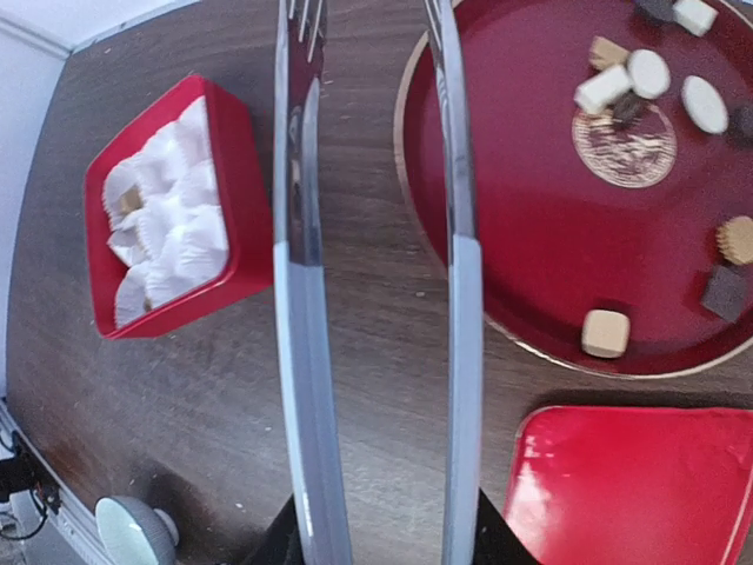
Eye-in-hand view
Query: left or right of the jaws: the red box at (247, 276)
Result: left
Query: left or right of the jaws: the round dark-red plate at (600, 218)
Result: right
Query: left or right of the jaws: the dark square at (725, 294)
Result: right
